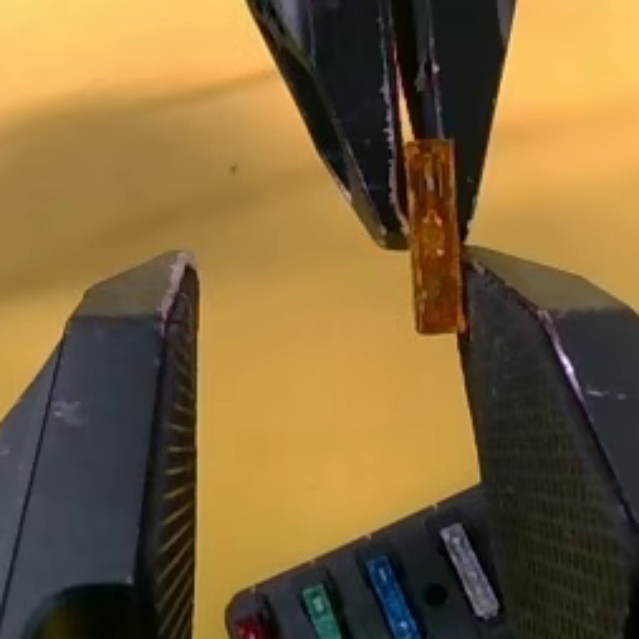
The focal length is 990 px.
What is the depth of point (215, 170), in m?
0.324
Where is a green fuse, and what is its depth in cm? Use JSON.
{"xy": [316, 602], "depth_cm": 20.1}
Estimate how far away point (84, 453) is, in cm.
6.6
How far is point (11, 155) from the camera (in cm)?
36.2
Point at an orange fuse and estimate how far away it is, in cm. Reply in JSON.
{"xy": [433, 205], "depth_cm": 10.2}
